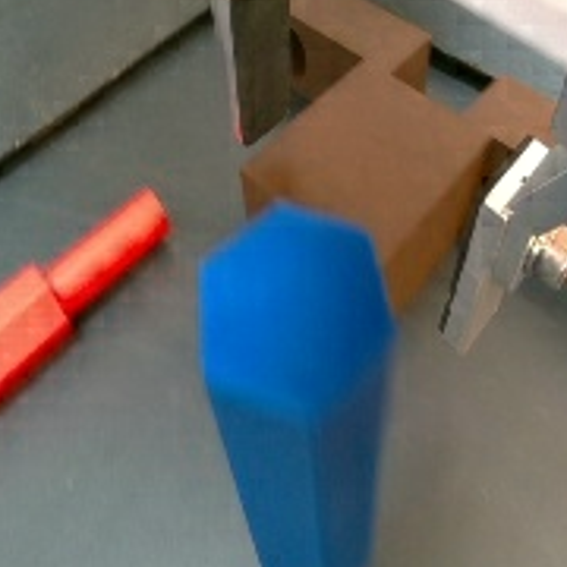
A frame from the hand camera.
> From this vantage point, how far off is pixel (461, 228)? Use a full sentence.
The range from the camera to pixel (461, 228) is 7.5 inches.
> What is the depth value of the thin blue peg at (303, 407)? Use a full sentence.
The distance between the lens and the thin blue peg at (303, 407) is 1.9 inches.
> Distance, pixel (146, 256) to the thin blue peg at (303, 407)? Use a full sentence.
The actual distance between pixel (146, 256) and the thin blue peg at (303, 407) is close to 6.5 inches.
